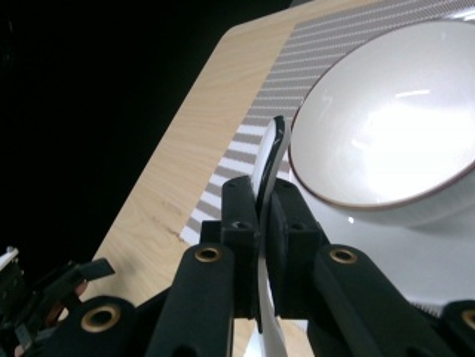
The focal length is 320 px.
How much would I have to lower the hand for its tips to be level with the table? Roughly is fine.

137 mm

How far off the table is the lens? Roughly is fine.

210 mm

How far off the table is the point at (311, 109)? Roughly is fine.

69 mm

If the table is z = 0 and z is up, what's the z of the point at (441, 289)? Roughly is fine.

18 mm

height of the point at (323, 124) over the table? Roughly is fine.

62 mm

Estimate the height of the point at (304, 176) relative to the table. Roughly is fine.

71 mm

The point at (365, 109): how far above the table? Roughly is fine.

56 mm

